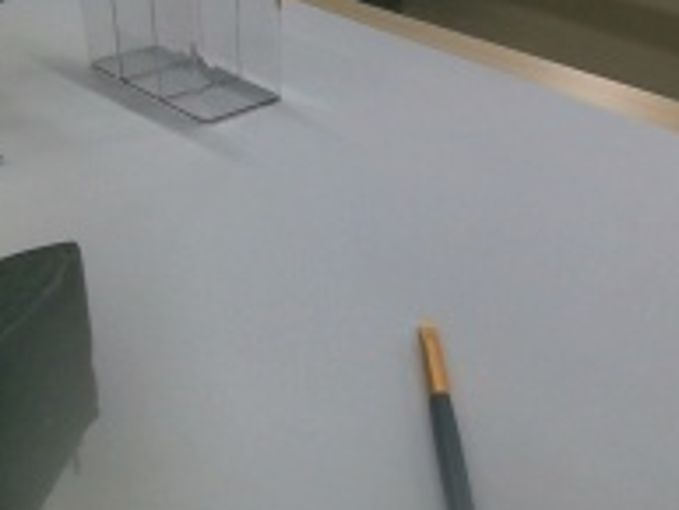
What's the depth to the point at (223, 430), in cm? 24.1
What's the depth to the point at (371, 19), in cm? 65.8
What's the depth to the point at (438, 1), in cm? 172.3
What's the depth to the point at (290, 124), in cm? 42.9
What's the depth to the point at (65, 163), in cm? 38.6
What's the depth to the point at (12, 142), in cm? 40.4
